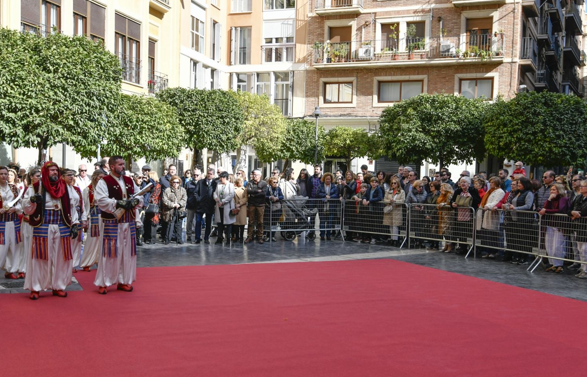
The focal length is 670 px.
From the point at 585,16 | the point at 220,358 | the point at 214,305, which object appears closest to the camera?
the point at 220,358

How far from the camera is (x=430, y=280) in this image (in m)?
11.0

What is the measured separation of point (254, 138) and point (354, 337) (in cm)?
2586

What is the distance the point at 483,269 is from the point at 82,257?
24.1ft

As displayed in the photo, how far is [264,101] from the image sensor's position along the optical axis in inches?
1286

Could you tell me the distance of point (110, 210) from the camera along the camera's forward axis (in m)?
9.22

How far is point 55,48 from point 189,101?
11.0 meters

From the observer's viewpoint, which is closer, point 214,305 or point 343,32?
point 214,305

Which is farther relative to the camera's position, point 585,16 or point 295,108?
point 585,16

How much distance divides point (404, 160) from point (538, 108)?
238 inches

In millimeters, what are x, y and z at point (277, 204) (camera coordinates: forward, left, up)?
(16709, 409, -409)

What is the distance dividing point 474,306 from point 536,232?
446 centimetres

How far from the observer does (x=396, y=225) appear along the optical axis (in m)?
15.9

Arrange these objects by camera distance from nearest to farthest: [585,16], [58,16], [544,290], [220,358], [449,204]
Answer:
1. [220,358]
2. [544,290]
3. [449,204]
4. [58,16]
5. [585,16]

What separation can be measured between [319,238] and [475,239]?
4.49m

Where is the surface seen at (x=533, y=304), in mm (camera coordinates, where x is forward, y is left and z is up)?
(9199, -3301, -1588)

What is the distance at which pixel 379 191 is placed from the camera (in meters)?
16.5

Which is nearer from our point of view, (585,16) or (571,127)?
(571,127)

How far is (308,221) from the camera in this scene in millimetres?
17048

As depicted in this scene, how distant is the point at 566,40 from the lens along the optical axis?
5323cm

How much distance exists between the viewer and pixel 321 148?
33.8 m

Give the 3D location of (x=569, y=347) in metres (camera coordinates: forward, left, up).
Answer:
(6.87, -2.83, -1.64)

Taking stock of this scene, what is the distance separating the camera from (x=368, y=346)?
21.8 feet
